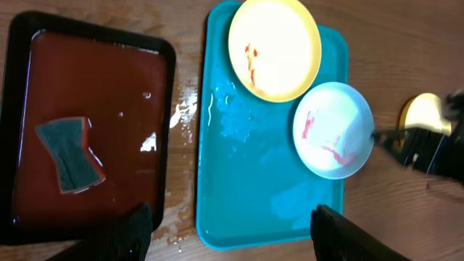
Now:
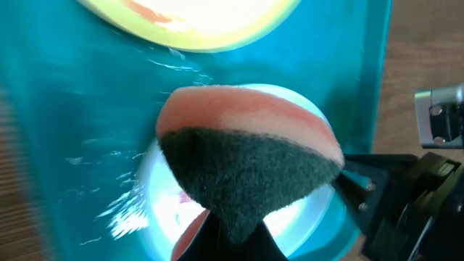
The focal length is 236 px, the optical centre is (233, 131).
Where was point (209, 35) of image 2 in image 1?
[271, 96]
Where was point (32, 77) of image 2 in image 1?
[207, 101]
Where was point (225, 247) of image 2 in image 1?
on the gripper
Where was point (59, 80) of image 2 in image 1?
[215, 104]
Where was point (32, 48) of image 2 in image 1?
[210, 91]
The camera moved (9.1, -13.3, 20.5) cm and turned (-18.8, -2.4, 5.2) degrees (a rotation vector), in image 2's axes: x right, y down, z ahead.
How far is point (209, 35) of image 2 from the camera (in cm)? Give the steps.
In image 1: (271, 96)
Lens distortion: small
With the camera's turn undone = (271, 96) rotated by (18.8, 2.4, -5.2) degrees = (279, 5)
Disparity in x = 279 - 209 = 70 px
Pixels from centre = 279 - 233 = 46 px
Depth = (focal length * move right - pixels from centre * move ahead) / disparity = (236 * 9.1 - 46 * 20.5) / 70 = (2147.6 - 943) / 70 = 1204.6 / 70 = 17.2 cm
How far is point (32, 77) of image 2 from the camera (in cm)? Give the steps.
In image 1: (207, 101)
Lens distortion: small
With the camera's turn undone = (207, 101) rotated by (18.8, 2.4, -5.2) degrees = (208, 19)
Disparity in x = 208 - 32 = 176 px
Pixels from centre = 208 - 233 = -25 px
Depth = (focal length * move right - pixels from centre * move ahead) / disparity = (236 * 9.1 - (-25) * 20.5) / 176 = (2147.6 - (-512.5)) / 176 = 2660.1 / 176 = 15.1 cm
